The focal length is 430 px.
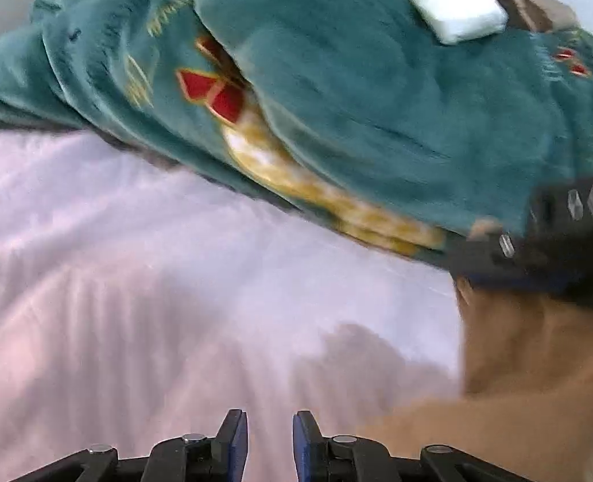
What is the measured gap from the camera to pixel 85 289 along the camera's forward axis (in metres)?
0.283

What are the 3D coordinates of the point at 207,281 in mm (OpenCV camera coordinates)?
(-68, 30, 321)

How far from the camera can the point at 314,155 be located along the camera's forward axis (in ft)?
1.157

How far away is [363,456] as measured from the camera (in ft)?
0.277

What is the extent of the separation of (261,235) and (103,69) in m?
0.242

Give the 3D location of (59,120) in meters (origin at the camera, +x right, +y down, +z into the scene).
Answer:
(-0.261, -0.146, 0.415)

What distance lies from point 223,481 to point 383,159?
308 millimetres

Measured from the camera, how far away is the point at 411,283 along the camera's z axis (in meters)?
0.383

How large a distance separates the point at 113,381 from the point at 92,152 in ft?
0.987

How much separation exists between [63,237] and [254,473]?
246mm

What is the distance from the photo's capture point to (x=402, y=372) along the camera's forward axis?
29.5 centimetres

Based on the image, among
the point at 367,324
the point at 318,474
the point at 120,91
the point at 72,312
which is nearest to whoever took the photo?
the point at 318,474

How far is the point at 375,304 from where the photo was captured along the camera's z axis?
1.139 feet

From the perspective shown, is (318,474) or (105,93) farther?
(105,93)

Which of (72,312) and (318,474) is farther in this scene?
(72,312)

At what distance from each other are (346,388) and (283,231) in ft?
0.559

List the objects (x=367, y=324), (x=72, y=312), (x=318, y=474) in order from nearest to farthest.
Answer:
(x=318, y=474)
(x=72, y=312)
(x=367, y=324)

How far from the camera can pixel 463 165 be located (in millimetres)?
351

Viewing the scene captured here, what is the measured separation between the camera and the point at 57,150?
1.406ft

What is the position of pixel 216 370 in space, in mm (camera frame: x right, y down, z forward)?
(-51, 81, 259)

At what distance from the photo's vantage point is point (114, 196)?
0.382m

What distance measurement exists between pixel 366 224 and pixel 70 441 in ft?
0.980

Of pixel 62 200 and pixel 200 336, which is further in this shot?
pixel 62 200
